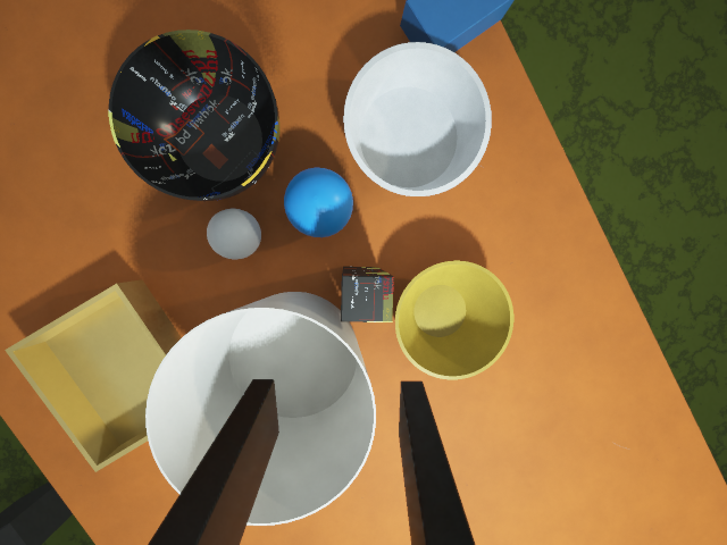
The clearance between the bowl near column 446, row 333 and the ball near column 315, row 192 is 7.1 cm.
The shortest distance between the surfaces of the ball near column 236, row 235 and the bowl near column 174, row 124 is 0.9 cm.
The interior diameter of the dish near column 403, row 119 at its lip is 10.8 cm.
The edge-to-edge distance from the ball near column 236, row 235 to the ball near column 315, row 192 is 2.7 cm.
